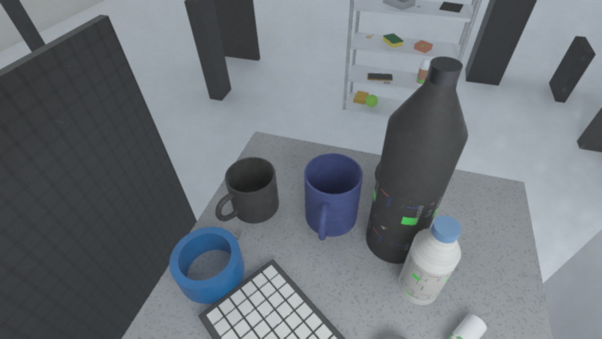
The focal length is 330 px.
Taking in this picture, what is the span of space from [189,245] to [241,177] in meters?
0.151

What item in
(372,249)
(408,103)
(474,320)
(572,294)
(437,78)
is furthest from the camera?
(572,294)

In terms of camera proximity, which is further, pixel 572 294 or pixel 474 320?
pixel 572 294

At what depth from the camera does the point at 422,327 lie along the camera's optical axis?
0.450 m

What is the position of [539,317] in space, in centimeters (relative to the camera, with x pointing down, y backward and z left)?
(20.2, -45.4, -32.4)

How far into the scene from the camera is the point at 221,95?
223.3 cm

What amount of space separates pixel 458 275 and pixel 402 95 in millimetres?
1919

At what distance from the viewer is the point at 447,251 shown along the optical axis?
388mm

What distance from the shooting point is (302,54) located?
269.3cm

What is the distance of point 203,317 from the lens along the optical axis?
17.90 inches

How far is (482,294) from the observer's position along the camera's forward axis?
478 millimetres

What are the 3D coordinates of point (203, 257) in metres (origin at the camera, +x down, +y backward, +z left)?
(0.140, -0.534, 0.155)

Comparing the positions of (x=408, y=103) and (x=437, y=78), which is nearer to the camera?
(x=437, y=78)

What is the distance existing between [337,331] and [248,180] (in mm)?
298

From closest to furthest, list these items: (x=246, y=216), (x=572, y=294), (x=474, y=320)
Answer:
(x=474, y=320)
(x=246, y=216)
(x=572, y=294)

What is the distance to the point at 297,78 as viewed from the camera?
243.7cm

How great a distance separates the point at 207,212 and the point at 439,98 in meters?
0.429

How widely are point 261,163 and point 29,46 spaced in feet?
4.409

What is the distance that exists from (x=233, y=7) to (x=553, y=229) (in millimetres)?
2325

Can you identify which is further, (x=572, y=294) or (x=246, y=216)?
(x=572, y=294)

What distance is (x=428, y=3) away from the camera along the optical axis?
1.705 m

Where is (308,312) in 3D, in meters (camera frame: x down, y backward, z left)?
(0.193, -0.452, -0.010)

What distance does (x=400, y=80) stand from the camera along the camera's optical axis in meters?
1.968
